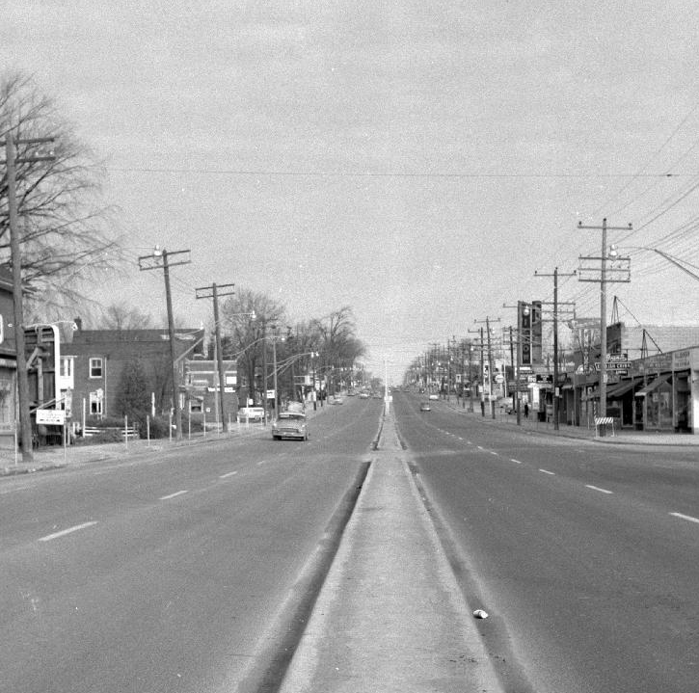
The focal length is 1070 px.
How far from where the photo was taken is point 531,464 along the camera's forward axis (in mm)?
32567

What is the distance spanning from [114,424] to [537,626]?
6187 cm

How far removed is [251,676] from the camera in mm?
7000

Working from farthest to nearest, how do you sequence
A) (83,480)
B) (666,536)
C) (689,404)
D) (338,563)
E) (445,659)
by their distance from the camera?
(689,404), (83,480), (666,536), (338,563), (445,659)

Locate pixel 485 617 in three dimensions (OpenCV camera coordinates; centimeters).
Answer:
(113, 226, 882)

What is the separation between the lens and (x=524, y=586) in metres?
10.4

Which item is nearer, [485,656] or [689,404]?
[485,656]

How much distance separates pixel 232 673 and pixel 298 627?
1496 millimetres

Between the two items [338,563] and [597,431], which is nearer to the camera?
[338,563]

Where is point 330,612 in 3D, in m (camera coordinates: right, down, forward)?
(-0.15, 2.08, 8.28)

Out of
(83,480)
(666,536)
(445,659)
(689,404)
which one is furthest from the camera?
(689,404)

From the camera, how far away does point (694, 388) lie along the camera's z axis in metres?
60.0

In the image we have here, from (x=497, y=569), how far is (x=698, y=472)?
736 inches

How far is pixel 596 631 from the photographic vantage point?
27.0ft

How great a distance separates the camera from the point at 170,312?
5822 cm

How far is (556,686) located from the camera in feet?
21.9

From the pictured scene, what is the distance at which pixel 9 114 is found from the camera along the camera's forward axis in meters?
55.1

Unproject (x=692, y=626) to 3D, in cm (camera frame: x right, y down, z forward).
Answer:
(270, 221, 832)

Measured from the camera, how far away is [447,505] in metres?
19.3

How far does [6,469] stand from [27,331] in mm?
15567

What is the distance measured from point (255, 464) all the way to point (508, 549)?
70.9 feet

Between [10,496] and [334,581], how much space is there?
13.3 m
